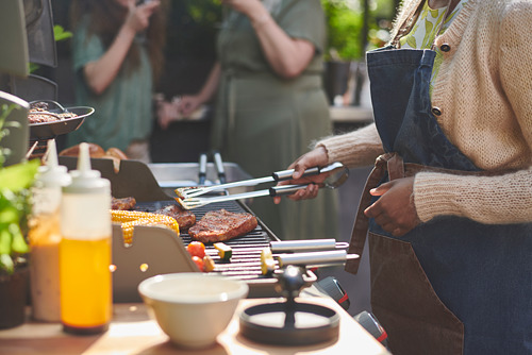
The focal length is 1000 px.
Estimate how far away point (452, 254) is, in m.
1.730
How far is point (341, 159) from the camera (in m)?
2.043
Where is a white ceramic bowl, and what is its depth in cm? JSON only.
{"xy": [193, 305], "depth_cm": 123.0}
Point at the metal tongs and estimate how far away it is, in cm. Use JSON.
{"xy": [276, 190], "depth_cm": 193.2}
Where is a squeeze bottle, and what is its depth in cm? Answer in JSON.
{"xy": [85, 250], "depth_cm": 125.0}
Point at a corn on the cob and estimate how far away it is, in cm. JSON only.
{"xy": [140, 220], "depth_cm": 166.8}
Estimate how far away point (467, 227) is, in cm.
172.1
